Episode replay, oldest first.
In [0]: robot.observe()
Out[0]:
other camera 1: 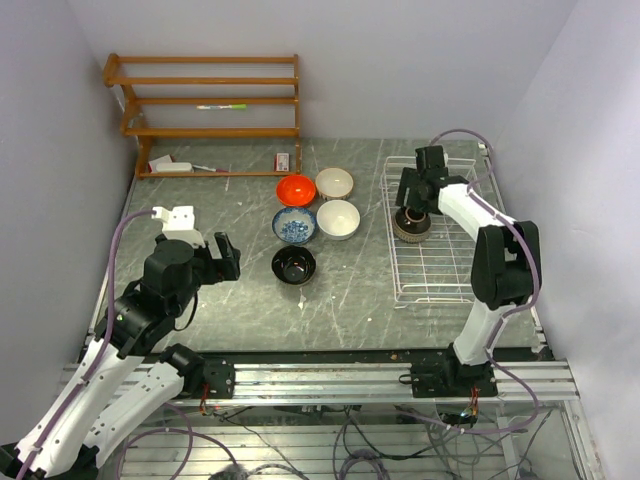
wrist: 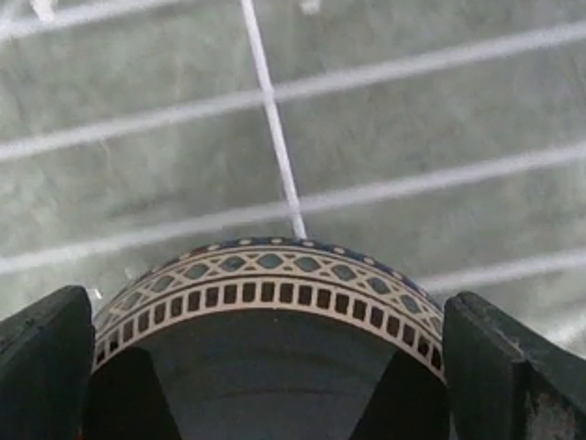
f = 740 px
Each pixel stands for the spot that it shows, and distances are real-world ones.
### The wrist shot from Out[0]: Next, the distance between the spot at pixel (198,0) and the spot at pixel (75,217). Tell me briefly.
Around 74 millimetres.

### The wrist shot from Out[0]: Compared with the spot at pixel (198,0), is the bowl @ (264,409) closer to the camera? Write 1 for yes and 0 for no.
1

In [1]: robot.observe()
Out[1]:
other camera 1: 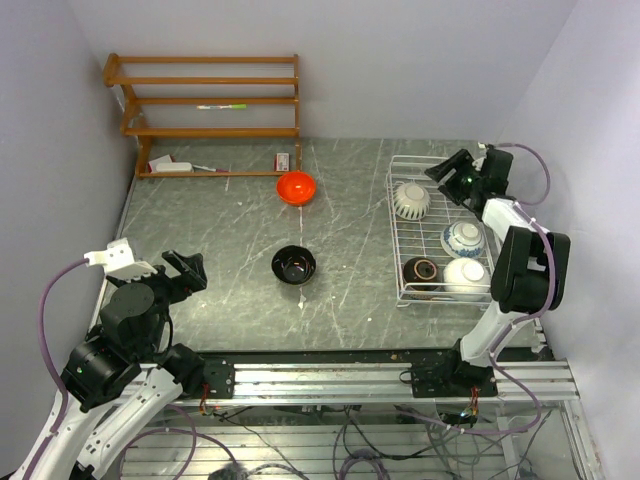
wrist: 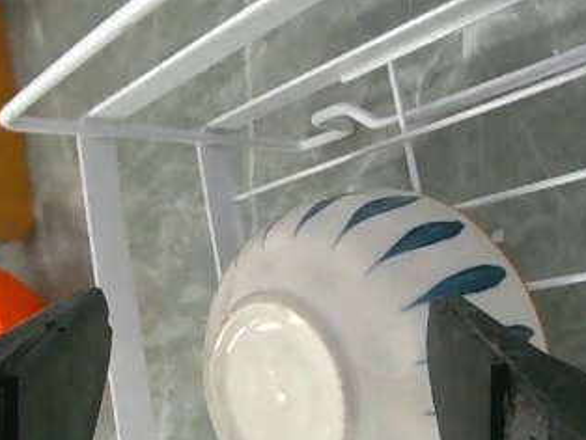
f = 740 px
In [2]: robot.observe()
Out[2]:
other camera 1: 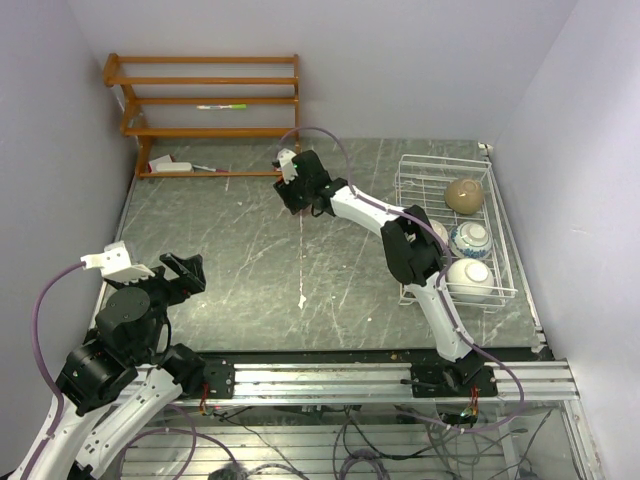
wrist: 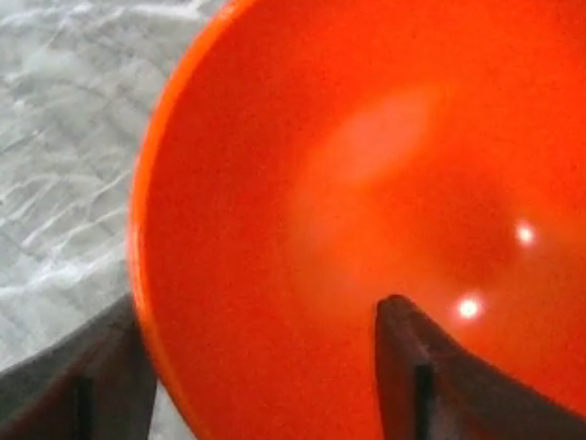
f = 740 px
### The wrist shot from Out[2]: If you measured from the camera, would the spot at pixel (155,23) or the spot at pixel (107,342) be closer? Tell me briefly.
Should be the spot at pixel (107,342).

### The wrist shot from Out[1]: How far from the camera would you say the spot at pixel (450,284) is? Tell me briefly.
Estimated at 185 millimetres.

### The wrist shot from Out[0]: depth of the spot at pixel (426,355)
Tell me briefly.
About 146 millimetres.

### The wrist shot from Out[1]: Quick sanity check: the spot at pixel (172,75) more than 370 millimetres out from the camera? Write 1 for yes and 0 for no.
0

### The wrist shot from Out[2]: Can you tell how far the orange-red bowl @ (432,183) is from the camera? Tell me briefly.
About 159 millimetres.

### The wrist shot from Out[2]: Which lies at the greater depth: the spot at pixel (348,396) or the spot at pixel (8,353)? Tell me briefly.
My answer is the spot at pixel (8,353).

